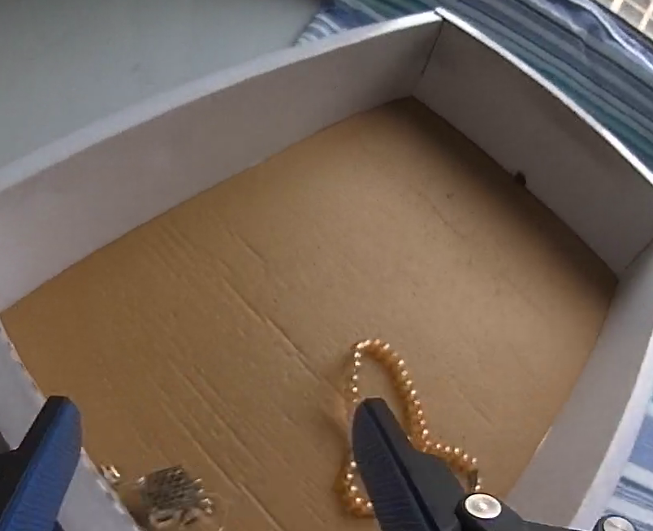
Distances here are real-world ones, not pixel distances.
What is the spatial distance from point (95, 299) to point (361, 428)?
0.732 ft

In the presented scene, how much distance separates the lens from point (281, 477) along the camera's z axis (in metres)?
0.253

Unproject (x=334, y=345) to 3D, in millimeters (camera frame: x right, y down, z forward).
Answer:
(5, 49, 310)

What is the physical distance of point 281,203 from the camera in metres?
0.365

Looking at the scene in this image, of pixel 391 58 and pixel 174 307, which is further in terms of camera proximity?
pixel 391 58

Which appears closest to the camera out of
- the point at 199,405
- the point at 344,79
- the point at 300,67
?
the point at 199,405

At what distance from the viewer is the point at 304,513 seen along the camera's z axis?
0.245m

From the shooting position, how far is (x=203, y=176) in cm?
33.6

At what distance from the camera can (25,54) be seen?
41.1 cm

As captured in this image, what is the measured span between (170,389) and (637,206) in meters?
0.420

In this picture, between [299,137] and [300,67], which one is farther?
[299,137]

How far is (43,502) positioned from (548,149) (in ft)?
1.565

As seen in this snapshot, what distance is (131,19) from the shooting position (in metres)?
0.485

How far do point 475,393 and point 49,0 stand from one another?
0.614 metres

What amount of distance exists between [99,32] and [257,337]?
0.387m

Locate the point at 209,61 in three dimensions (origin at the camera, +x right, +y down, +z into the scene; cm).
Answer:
(-11.0, -20.6, 46.5)

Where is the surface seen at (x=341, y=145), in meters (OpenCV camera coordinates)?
(0.015, -0.101, 0.423)

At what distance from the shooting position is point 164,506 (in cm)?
21.9

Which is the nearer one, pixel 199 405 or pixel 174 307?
pixel 199 405

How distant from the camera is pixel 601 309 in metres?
0.409

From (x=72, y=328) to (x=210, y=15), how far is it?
41.9cm

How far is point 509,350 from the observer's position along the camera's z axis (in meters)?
0.349

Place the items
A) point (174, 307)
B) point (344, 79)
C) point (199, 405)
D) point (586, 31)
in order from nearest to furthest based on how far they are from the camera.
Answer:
1. point (199, 405)
2. point (174, 307)
3. point (344, 79)
4. point (586, 31)
